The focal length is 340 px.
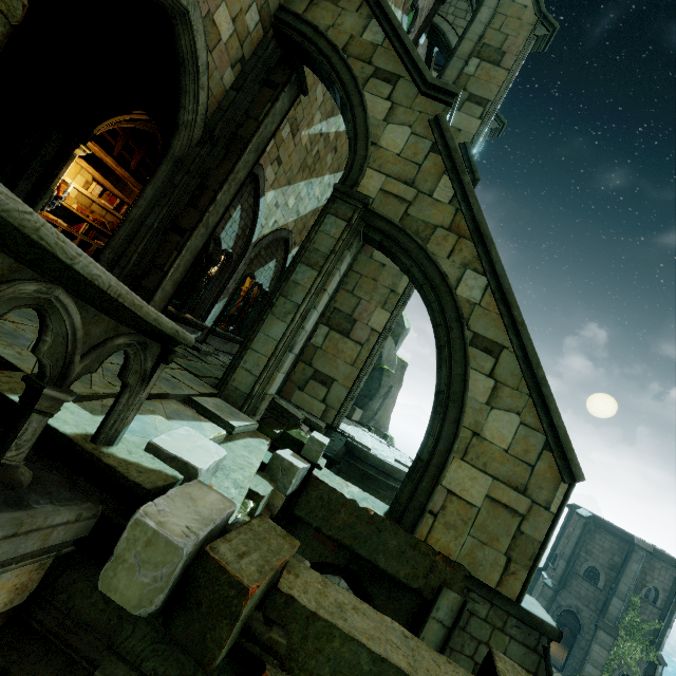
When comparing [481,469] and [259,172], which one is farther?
[259,172]

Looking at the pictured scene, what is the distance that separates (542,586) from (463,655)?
2690 cm

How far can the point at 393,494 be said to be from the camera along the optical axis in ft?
33.8

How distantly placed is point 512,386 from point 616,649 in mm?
27097

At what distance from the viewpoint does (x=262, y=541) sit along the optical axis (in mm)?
2281

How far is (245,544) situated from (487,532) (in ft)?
16.5

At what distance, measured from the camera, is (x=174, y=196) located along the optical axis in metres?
7.06

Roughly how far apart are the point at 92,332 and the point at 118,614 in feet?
5.90

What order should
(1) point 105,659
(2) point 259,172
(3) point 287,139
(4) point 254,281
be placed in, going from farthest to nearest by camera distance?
(4) point 254,281
(3) point 287,139
(2) point 259,172
(1) point 105,659

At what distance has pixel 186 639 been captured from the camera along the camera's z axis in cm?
182

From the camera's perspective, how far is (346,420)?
14734 mm

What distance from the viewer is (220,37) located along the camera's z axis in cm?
657

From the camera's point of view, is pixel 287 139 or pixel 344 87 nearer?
pixel 344 87

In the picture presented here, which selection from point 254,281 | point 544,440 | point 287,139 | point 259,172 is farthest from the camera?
point 254,281

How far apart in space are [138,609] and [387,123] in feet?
26.4

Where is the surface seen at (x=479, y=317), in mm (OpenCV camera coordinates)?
(2583, -377, 6191)

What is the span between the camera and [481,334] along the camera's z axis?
6141 mm

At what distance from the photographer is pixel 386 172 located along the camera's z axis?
6758 millimetres

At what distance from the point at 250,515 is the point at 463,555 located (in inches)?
142

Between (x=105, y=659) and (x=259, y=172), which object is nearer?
(x=105, y=659)

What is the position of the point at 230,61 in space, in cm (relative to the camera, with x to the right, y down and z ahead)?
(-224, -578, 707)

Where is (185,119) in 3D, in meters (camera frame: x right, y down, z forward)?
(-3.09, -4.41, 6.84)

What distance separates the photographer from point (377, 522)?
575cm
